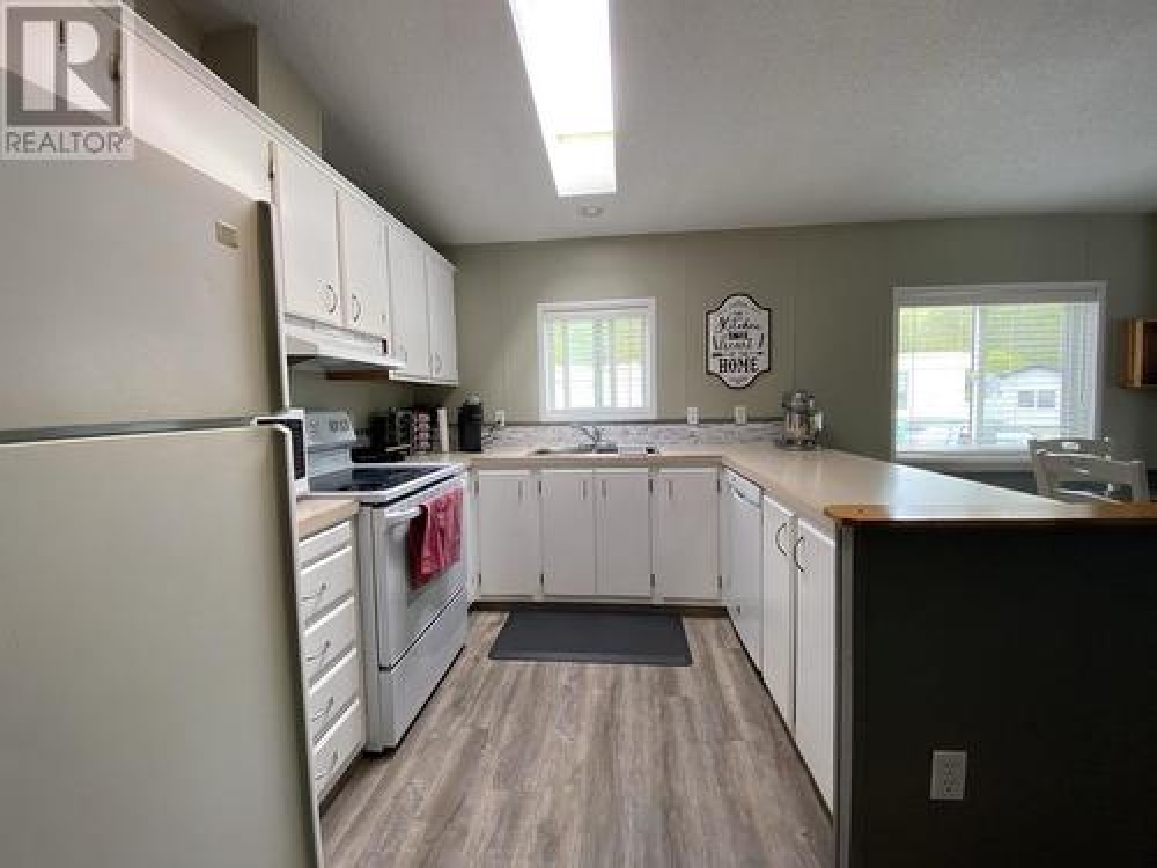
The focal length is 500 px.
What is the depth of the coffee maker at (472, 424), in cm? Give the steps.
Edge pixels: (470, 397), (470, 452)
Actual size ~ 36.3 cm
Size in pixels = 452 - 397 = 55 px
Depth = focal length * actual size / size in pixels = 500 * 36.3 / 55 = 330.0 cm
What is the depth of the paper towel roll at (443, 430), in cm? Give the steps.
Edge pixels: (441, 407), (445, 453)
Actual size ~ 30.1 cm
Size in pixels = sqrt((445 - 441)**2 + (453 - 407)**2) = 46 px
Depth = focal length * actual size / size in pixels = 500 * 30.1 / 46 = 327.2 cm
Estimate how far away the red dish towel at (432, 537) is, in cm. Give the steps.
Edge pixels: (461, 488), (414, 586)
Actual size ~ 43.2 cm
Size in pixels = sqrt((461 - 414)**2 + (586 - 488)**2) = 109 px
Depth = focal length * actual size / size in pixels = 500 * 43.2 / 109 = 198.2 cm
